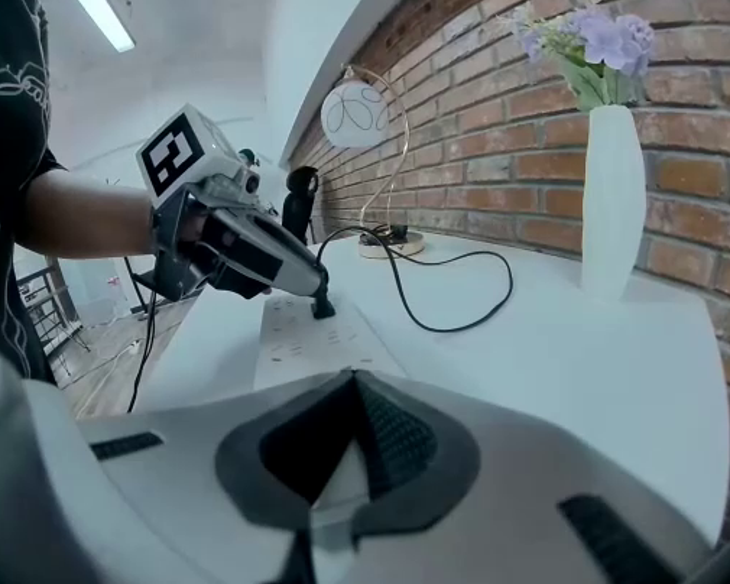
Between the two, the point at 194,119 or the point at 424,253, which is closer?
the point at 194,119

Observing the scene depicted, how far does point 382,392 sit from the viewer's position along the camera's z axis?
92 millimetres

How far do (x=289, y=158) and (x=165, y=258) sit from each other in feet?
8.427

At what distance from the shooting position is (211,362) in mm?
193

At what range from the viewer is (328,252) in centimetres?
56.1

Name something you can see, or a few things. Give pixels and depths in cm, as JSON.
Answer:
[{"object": "plug", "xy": [318, 307], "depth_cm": 18.6}]

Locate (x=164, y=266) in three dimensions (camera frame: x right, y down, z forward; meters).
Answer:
(-0.180, -0.018, 0.152)

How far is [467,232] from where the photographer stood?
50.2 centimetres

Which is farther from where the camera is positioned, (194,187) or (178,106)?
(178,106)

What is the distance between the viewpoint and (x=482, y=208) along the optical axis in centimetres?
44.3

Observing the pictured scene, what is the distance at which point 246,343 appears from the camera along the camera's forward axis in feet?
0.726

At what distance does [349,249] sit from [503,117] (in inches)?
18.11

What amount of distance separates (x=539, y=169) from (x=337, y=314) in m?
0.425

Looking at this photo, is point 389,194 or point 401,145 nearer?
point 401,145

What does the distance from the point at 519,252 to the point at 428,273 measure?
21.0 cm

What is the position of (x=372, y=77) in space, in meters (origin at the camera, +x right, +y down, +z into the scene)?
(0.035, -0.763, 0.570)

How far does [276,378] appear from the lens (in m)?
0.137

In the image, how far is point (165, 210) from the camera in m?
0.121
